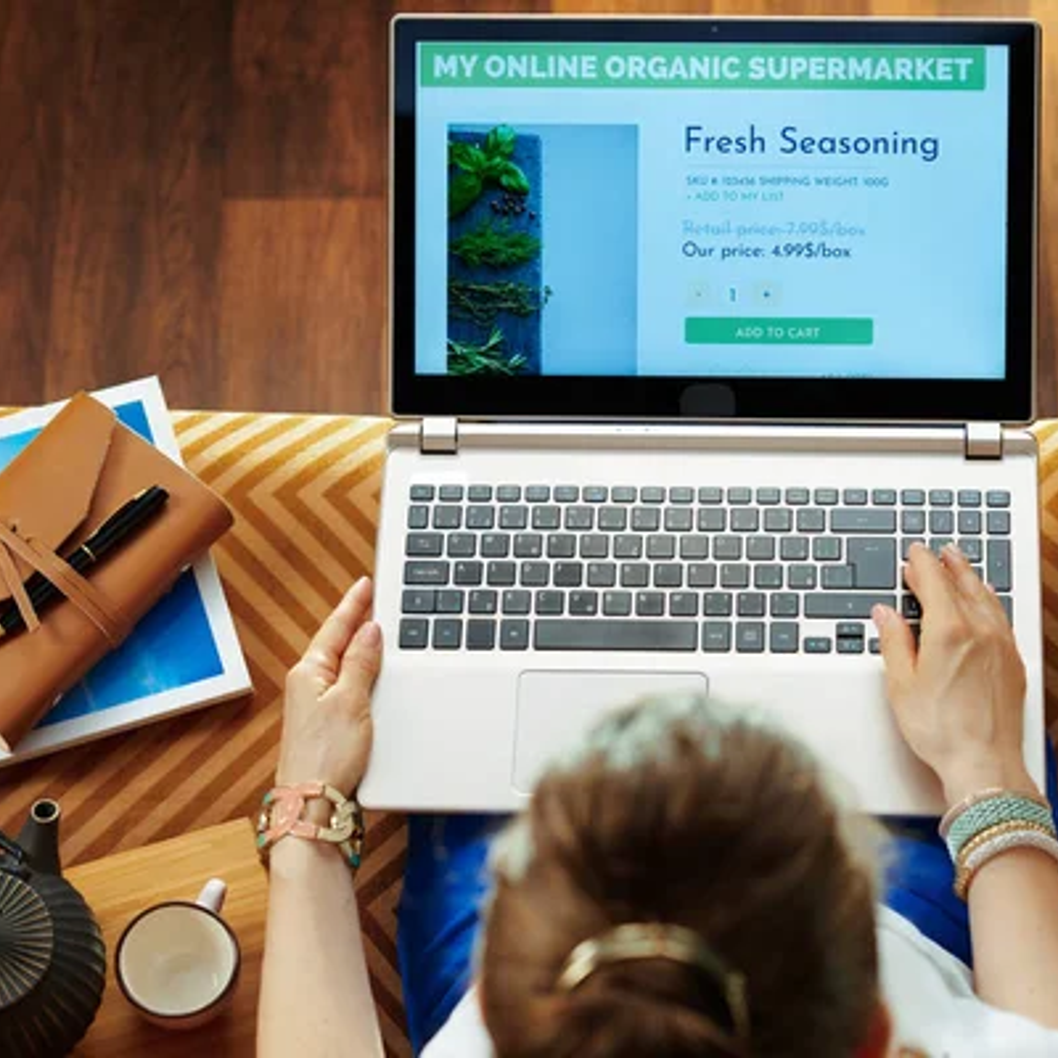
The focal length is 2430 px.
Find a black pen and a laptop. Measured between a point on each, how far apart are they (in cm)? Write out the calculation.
Black pen: at (83, 559), depth ~ 136.5 cm
Laptop: at (696, 382), depth ~ 137.3 cm
Offset across the image ~ 35.9 cm
Depth offset = 137.3 - 136.5 = 0.8 cm
Distance = sqrt(offset across the image**2 + depth offset**2) = sqrt(35.9**2 + 0.8**2) = 35.9 cm
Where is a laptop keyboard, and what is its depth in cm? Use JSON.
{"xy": [678, 564], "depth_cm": 135.9}
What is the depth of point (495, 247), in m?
1.36
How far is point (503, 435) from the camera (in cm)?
137.9
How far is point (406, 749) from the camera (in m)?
1.33
